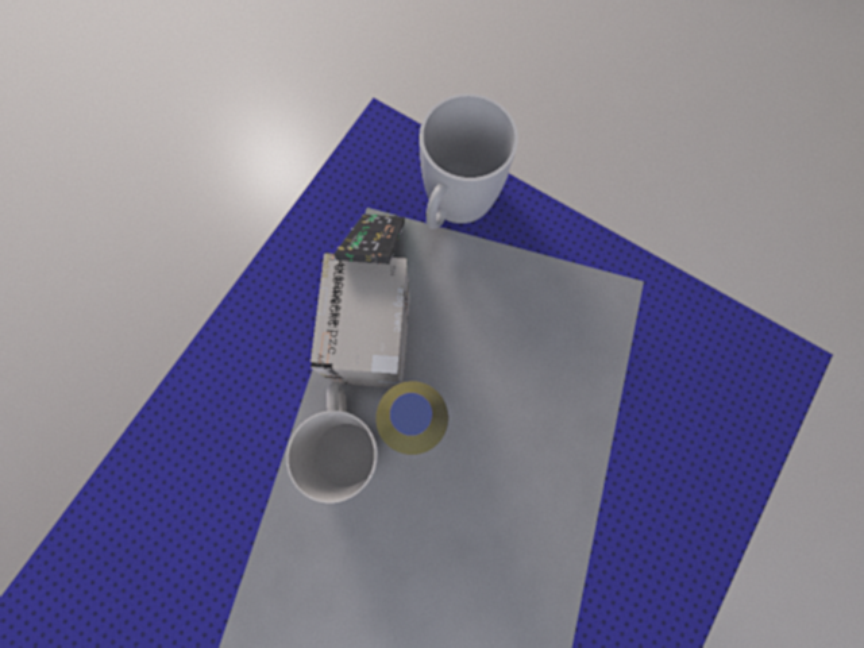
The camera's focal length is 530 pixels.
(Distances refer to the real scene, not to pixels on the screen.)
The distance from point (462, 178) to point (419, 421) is 8.9 inches.
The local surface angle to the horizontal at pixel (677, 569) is 0 degrees.
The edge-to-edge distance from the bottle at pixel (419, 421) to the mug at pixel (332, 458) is 0.3 inches.
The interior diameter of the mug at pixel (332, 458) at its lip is 2.8 inches.
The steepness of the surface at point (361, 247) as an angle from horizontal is 53 degrees.
